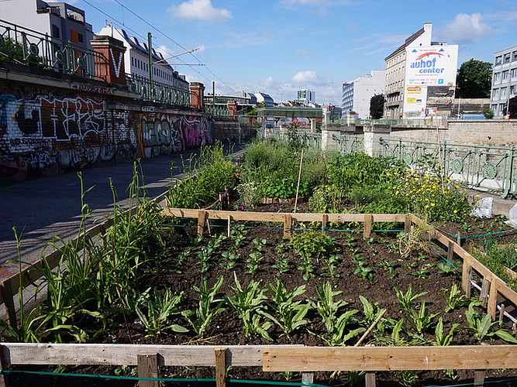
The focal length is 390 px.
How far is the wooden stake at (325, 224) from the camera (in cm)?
581.6
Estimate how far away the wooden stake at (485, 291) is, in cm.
401.2
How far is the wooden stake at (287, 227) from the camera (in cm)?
573.4
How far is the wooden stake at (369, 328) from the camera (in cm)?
295.7
